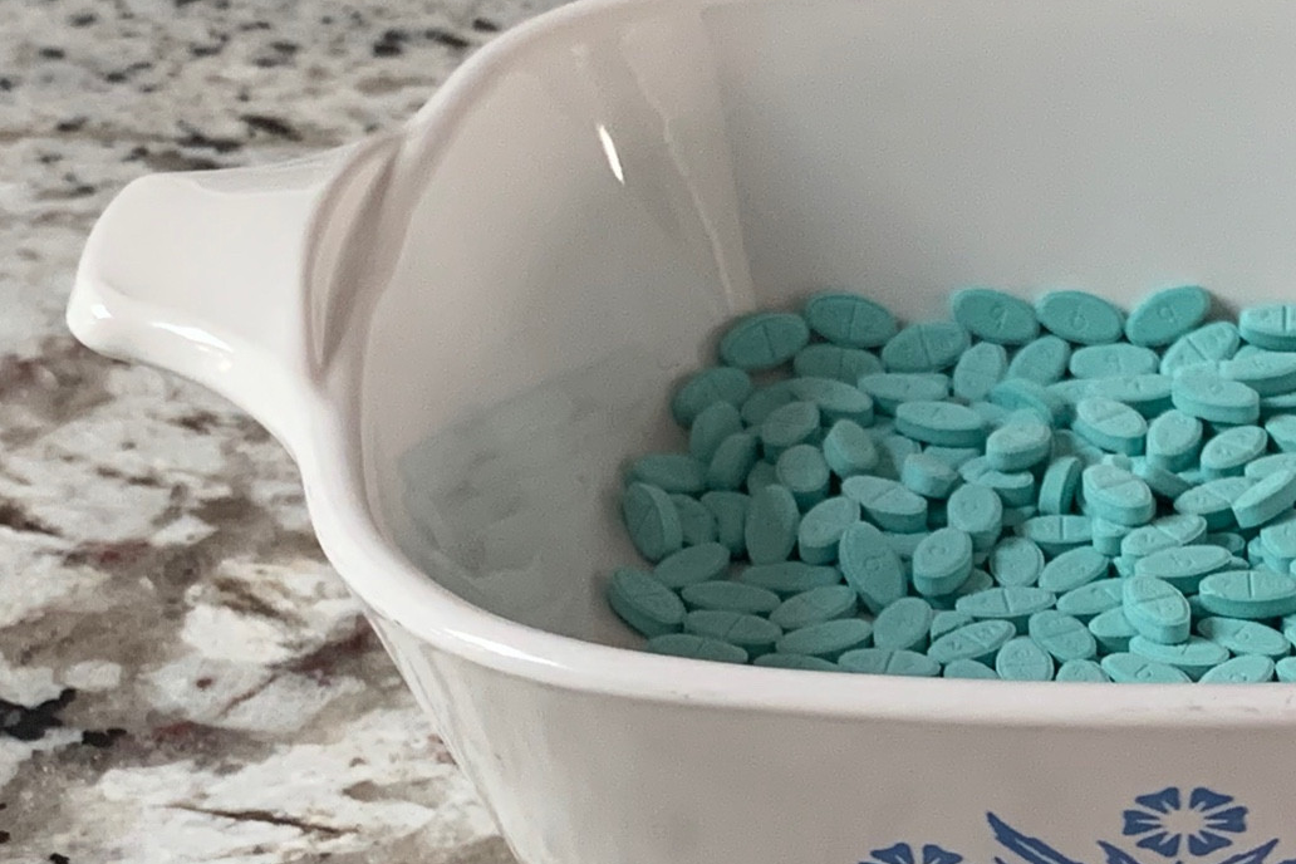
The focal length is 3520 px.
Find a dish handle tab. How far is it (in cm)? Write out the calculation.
Pixel: (211, 281)
Edges: (209, 387), (216, 171)
Size in the image = √((216 - 209)² + (387 - 171)²) = 216 px
Actual size ≈ 1.7 cm
Distance = focal length · actual size / size in the image = 3520 · 1.7 / 216 = 27.7 cm
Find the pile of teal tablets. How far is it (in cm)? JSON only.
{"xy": [1148, 495], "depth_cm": 34.1}
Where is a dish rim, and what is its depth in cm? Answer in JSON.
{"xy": [1120, 703], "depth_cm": 24.1}
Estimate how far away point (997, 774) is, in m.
0.246
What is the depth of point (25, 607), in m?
0.326
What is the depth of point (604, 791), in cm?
25.3
